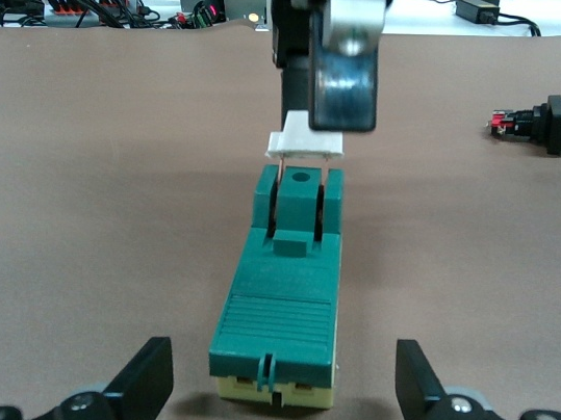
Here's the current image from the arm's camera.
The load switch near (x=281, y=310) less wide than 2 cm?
Nope.
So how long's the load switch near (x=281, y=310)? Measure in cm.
10.7
